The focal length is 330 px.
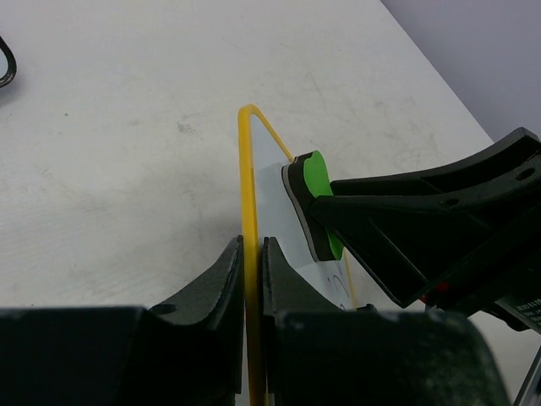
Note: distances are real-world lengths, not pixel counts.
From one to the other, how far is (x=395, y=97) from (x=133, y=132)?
1.473ft

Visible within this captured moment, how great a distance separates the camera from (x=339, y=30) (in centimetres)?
59.6

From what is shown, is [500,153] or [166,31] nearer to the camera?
[500,153]

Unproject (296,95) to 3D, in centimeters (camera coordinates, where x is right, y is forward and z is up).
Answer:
(3.8, 45.4, 15.2)

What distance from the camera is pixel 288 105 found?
438 millimetres

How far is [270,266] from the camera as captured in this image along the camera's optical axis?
0.347 feet

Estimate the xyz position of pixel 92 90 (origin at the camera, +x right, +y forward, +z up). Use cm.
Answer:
(-17.0, 31.7, 11.2)

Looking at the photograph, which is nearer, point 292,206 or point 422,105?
point 292,206

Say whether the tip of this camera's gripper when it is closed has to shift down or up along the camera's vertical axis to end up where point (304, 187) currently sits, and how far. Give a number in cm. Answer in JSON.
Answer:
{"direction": "up", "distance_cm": 2.9}

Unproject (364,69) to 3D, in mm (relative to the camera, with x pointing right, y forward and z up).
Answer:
(166, 572, 237)

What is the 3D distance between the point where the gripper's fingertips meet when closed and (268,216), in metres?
0.023

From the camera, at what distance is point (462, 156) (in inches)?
23.17

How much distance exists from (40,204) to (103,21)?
0.229m

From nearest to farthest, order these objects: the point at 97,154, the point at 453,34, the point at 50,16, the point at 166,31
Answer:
the point at 97,154 → the point at 50,16 → the point at 166,31 → the point at 453,34

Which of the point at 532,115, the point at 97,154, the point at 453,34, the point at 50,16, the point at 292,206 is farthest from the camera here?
the point at 453,34

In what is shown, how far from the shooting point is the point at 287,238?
7.45 inches

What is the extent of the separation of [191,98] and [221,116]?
38 mm

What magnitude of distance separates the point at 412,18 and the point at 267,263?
85.5 centimetres

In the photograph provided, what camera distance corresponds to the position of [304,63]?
1.631ft

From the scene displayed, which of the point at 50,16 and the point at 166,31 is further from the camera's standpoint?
the point at 166,31

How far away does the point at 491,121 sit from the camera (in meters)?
0.704

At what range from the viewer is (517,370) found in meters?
0.405

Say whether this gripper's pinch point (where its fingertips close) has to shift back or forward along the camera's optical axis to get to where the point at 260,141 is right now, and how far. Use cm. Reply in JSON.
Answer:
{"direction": "forward", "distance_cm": 3.7}

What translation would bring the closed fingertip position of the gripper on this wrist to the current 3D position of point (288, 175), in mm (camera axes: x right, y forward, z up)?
(17, 58, 37)

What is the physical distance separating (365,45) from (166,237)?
1.762 ft

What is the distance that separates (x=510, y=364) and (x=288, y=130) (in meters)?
0.398

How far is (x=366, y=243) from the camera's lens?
201 millimetres
